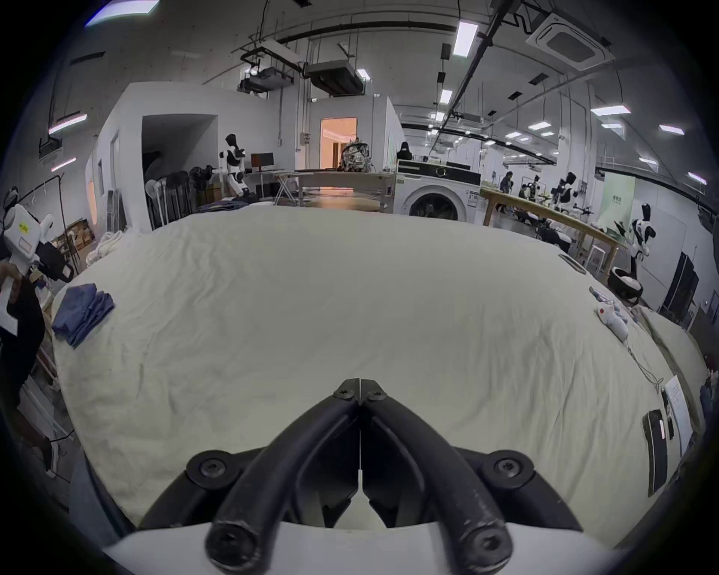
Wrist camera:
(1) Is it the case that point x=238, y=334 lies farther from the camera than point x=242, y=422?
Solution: Yes
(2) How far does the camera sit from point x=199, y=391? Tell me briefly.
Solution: The camera is 17.9cm from point x=199, y=391.
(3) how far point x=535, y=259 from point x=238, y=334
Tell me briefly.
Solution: It's about 86.0cm.
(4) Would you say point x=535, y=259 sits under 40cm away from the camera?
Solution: No
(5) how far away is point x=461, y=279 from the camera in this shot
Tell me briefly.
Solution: It's roughly 42.3cm from the lens.
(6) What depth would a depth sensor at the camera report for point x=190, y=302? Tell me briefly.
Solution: Maybe 30.6cm.
